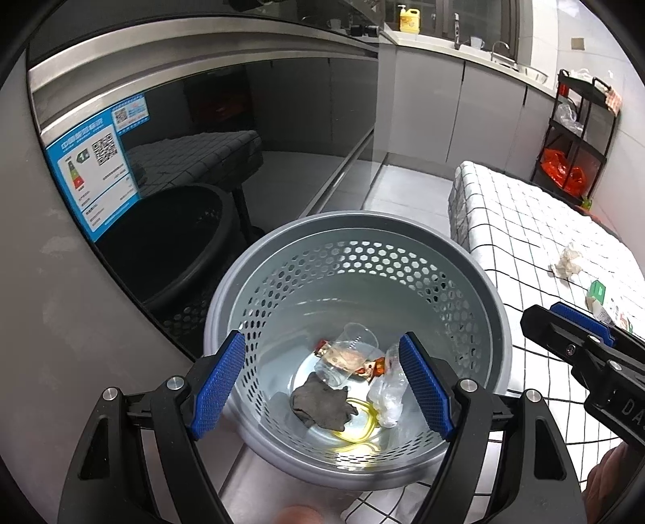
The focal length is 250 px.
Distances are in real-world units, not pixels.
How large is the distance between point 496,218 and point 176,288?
1.400 feet

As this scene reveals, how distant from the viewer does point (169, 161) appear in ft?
0.46

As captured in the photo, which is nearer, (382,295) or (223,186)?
(223,186)

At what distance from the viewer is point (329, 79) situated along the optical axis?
32.8 centimetres

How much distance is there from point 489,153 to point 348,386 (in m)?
1.38

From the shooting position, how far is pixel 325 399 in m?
0.34

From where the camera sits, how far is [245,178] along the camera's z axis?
235 millimetres

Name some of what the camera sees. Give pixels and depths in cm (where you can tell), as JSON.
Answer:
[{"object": "bin", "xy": [479, 282], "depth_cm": 20.8}, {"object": "wrapper", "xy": [365, 362], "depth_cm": 39.0}, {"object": "clear bag", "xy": [386, 396]}]

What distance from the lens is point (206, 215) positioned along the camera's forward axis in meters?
0.20

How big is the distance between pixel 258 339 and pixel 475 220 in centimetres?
34.2

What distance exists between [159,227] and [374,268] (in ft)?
0.82

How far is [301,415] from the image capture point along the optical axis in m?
0.33

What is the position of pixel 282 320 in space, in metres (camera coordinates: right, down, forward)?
(-0.051, 0.065, 0.310)

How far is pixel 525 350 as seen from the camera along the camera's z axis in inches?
6.83

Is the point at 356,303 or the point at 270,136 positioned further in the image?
the point at 356,303

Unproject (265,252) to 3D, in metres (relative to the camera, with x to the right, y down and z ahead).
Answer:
(-0.058, -0.018, 0.243)

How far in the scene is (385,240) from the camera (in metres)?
0.28

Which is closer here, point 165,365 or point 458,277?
point 165,365
